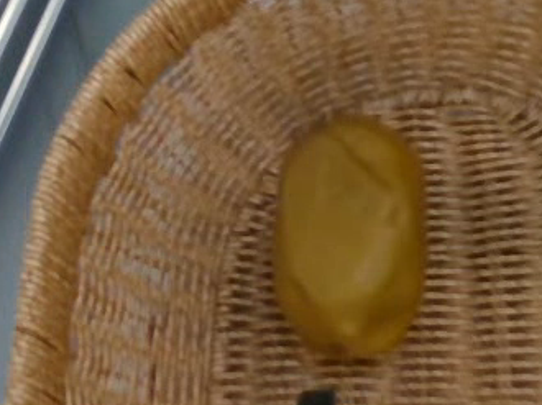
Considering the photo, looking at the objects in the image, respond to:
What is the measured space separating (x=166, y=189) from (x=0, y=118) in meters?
0.186

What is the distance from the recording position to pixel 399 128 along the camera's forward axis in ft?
1.329

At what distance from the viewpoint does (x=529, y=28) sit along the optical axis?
1.269 feet

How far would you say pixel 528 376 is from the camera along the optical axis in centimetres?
34.9

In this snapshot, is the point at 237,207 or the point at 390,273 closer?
the point at 390,273

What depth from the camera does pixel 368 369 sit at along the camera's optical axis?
1.202ft

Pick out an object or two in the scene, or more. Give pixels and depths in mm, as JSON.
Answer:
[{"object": "potato", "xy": [350, 240], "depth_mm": 329}]

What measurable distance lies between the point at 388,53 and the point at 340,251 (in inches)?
4.61

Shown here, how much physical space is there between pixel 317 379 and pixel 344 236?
6.9 centimetres

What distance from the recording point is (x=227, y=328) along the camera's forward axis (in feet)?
1.273

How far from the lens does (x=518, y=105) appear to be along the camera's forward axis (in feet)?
1.294

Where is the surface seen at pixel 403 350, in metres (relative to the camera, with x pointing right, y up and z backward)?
(0.049, -0.055, -0.366)

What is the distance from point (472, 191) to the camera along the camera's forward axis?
0.386 meters

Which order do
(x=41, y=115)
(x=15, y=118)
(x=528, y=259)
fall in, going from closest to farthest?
(x=528, y=259) → (x=15, y=118) → (x=41, y=115)

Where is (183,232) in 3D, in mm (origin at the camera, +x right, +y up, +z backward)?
(-35, -12, -401)

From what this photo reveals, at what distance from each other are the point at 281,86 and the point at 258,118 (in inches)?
0.66

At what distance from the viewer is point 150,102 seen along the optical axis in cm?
38.9

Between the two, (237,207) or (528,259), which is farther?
(237,207)
